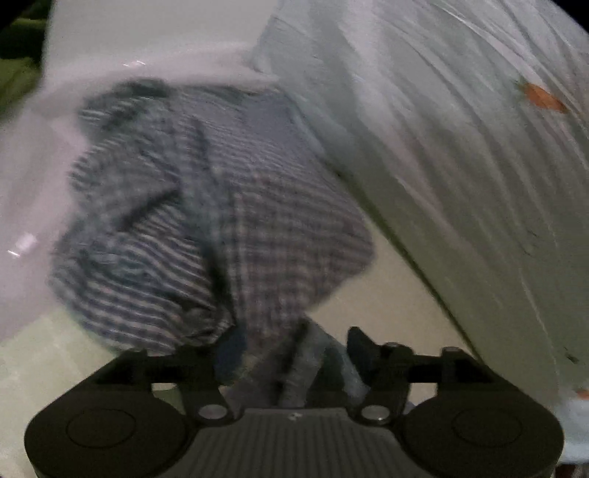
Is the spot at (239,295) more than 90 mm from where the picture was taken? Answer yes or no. yes
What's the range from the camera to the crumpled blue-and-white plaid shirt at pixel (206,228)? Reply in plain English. Its depth is about 211 mm.
